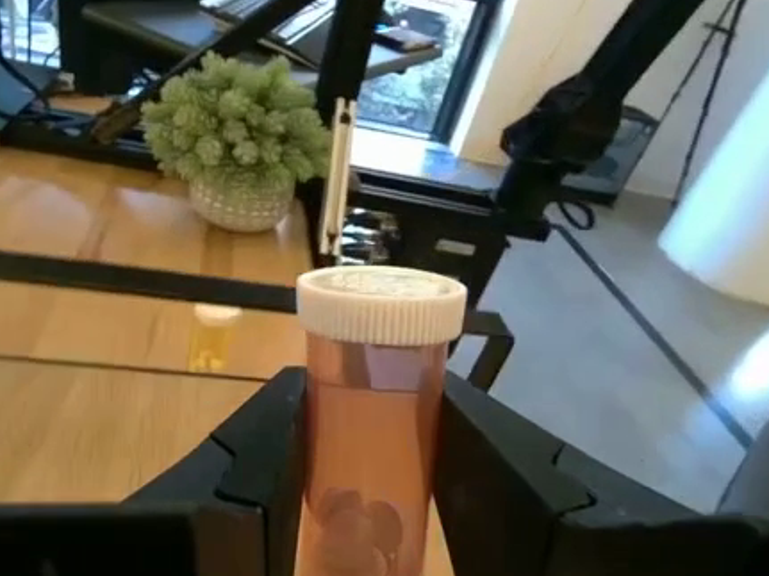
Operator: If you subtract the horizontal image position of the spiky green plant ball at [236, 134] from that of the pink medicine bottle at [379, 312], measured from the left edge, is the result positive?
Robot: Yes
Operator: Listing the pink medicine bottle at [379, 312] and the spiky green plant ball at [236, 134] by position from left to right, someone accidentally reversed the order. Which ended up last, the spiky green plant ball at [236, 134] or the pink medicine bottle at [379, 312]?
Robot: The spiky green plant ball
Operator: Pulled directly away from the camera, would the spiky green plant ball at [236, 134] lead the way ahead of the pink medicine bottle at [379, 312]?
Robot: Yes
